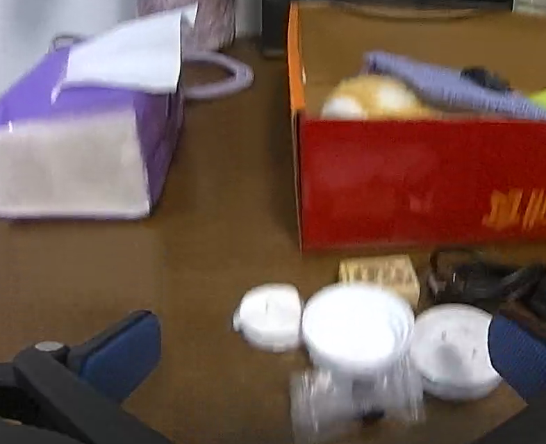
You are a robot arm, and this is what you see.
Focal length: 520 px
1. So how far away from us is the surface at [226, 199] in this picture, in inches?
11.6
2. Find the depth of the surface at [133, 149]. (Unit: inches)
10.0
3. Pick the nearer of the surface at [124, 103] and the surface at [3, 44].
surface at [124, 103]
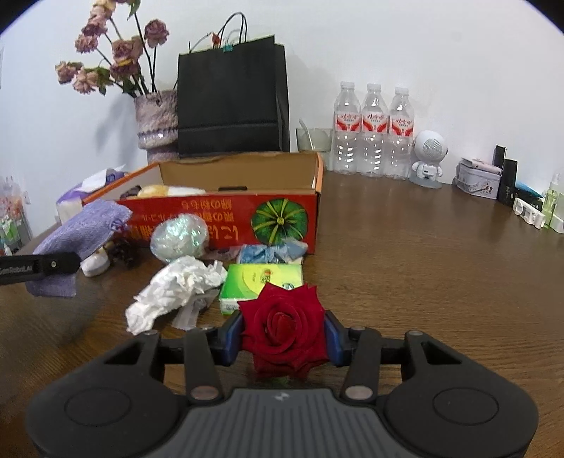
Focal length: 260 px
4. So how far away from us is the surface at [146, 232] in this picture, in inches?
11.8
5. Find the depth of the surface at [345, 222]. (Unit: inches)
14.3
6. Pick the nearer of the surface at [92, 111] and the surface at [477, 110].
surface at [477, 110]
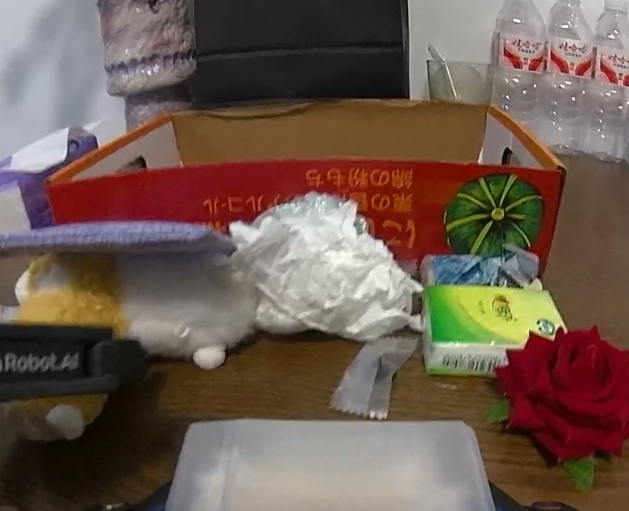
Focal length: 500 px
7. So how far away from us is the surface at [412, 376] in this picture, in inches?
8.3
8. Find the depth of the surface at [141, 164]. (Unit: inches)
17.5
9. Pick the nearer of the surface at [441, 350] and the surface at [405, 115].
surface at [441, 350]
